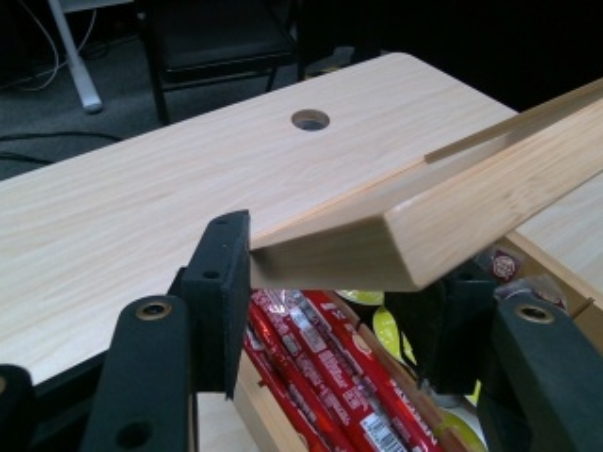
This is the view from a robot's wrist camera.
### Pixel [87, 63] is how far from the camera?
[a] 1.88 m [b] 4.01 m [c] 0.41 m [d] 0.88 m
a

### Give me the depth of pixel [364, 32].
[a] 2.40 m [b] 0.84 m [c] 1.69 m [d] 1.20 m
c

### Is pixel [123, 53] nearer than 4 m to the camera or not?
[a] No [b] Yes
b

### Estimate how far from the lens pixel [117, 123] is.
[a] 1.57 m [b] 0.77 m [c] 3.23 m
a

